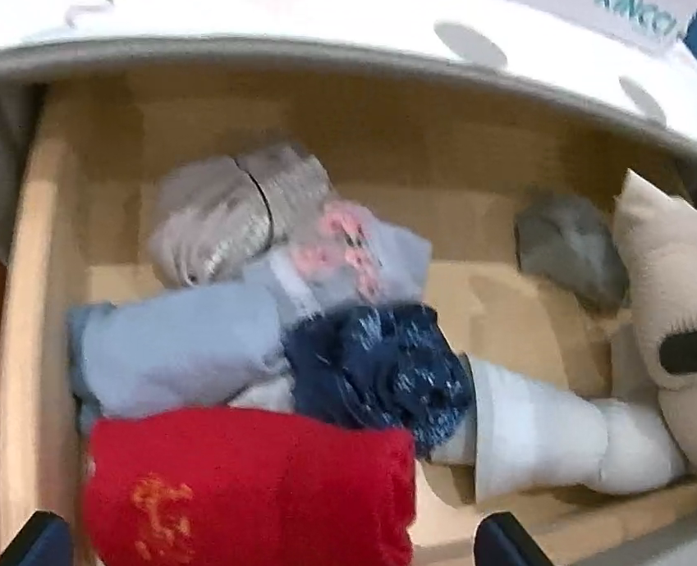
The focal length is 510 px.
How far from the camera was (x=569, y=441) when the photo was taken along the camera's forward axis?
0.22 m

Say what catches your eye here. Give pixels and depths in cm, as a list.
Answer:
- drawer (26, 326): 15.0 cm

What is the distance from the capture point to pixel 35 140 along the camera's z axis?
0.19 metres

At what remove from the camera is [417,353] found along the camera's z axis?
0.22 m

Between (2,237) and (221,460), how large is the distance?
0.17 m

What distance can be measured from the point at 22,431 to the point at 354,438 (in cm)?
10.8

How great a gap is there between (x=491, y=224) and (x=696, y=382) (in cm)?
17.1

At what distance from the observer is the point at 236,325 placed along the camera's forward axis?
0.628ft

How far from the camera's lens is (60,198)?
187 millimetres

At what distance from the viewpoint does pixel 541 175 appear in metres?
0.38

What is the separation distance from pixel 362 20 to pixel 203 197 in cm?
11.2

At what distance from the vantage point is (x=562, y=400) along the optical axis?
0.23 m

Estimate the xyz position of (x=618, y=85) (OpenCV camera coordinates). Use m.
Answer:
(0.137, -0.102, 0.213)

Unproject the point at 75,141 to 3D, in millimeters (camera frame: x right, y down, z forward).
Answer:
(-128, -73, 211)

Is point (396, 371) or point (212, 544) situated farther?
point (396, 371)

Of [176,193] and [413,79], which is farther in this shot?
[176,193]

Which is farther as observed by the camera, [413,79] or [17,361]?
[413,79]

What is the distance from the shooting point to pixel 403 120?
0.35m
